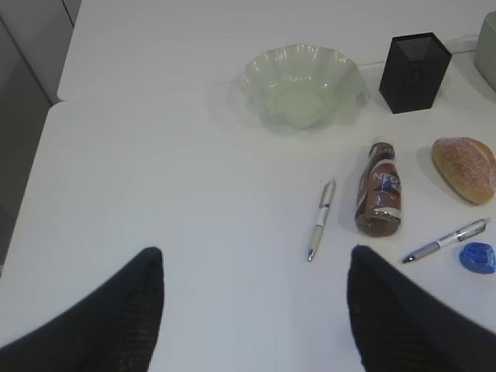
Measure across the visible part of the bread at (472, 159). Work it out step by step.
Real span ≈ 7.2 cm
Edges: (449, 183), (486, 146)
Span in the image = √((486 - 449)² + (183 - 146)²) = 52 px
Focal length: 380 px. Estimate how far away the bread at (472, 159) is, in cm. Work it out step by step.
Distance = focal length · real span / span in the image = 380 · 7.2 / 52 = 52.6 cm
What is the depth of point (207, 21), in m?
0.915
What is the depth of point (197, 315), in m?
0.474
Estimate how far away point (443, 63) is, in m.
0.611
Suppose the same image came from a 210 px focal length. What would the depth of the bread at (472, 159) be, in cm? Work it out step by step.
Distance = focal length · real span / span in the image = 210 · 7.2 / 52 = 29.1 cm
